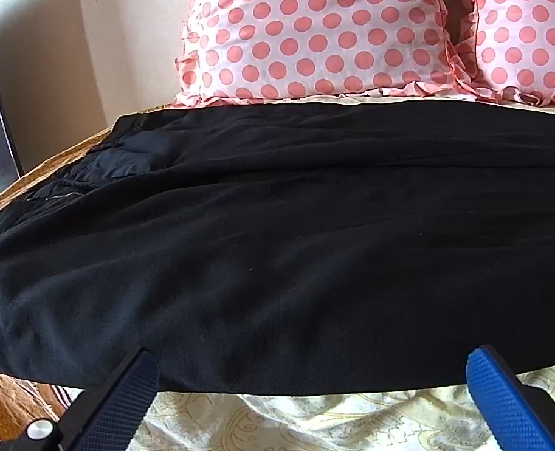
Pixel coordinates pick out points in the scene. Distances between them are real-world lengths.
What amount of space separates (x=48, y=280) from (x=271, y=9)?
50.8 cm

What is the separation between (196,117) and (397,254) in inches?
15.27

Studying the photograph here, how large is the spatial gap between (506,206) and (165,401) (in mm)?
238

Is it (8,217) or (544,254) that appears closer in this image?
(544,254)

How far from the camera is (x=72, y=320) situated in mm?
174

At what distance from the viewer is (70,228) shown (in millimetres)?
252

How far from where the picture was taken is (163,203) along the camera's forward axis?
0.27 metres

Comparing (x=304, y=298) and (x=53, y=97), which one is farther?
(x=53, y=97)

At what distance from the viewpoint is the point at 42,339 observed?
0.566 feet

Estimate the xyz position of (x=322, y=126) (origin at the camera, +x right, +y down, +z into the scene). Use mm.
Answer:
(45, -102, 372)

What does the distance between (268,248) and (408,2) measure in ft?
1.63

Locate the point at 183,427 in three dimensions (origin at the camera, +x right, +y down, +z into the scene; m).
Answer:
(-0.062, 0.125, 0.204)

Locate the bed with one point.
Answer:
[375, 432]

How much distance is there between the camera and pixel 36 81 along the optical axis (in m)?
0.78

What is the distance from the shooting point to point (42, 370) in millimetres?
172

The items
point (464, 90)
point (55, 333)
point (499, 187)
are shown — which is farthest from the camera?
point (464, 90)

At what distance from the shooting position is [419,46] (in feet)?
1.61

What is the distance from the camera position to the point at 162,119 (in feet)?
1.64
